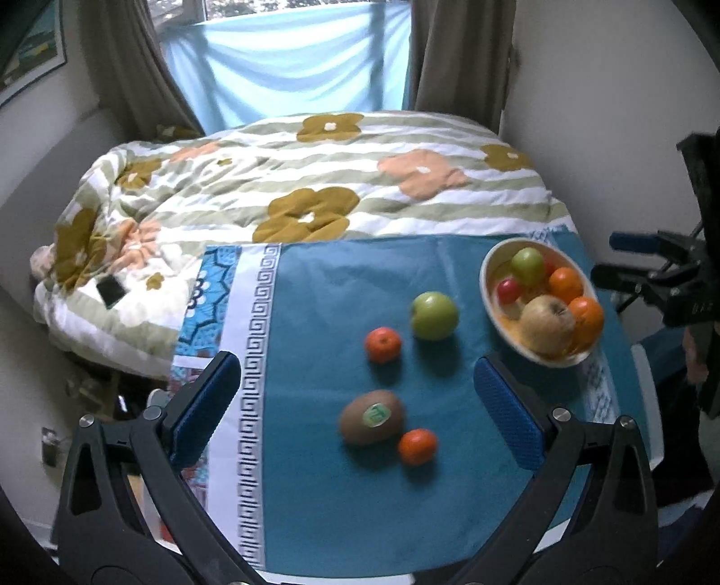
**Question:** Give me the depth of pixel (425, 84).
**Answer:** 1117 mm

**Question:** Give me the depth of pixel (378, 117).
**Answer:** 1034 mm

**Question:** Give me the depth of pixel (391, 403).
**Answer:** 232 mm

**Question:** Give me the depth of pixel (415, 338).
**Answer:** 305 mm

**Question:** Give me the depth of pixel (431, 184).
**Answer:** 787 mm

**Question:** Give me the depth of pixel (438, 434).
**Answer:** 238 mm

